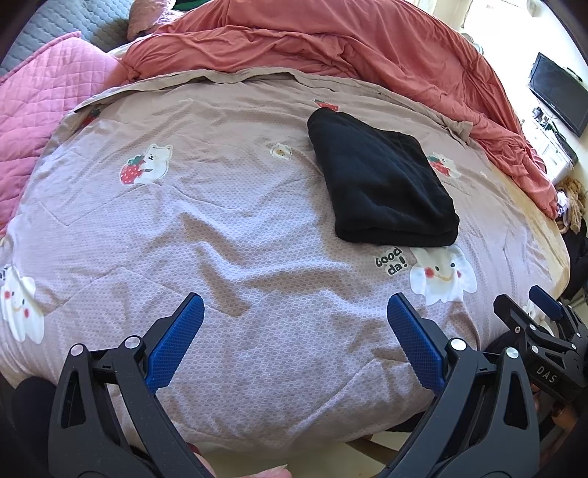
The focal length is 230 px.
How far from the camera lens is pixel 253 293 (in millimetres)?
198

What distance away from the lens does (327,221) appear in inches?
10.46

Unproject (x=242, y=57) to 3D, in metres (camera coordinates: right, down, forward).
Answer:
(-0.137, -0.472, 0.457)

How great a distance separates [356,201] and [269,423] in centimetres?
23.4

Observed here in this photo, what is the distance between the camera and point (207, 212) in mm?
248

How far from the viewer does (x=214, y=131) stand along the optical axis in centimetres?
34.2

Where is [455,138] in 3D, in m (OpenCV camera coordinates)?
(0.541, -0.322, 0.566)

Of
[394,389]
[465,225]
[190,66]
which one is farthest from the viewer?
[190,66]

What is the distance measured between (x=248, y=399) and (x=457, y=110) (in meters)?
0.916

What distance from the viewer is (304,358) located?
0.174m

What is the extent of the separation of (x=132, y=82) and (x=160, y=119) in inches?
15.35

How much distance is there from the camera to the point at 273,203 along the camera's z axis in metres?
0.271

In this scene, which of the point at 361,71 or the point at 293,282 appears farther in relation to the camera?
the point at 361,71

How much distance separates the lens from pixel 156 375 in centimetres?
5.7

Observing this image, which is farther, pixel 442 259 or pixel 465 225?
pixel 465 225

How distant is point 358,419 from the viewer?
14.9 cm

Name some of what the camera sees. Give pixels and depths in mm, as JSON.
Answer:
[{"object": "garment", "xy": [382, 184], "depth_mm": 251}]

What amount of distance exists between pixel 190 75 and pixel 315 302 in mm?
576
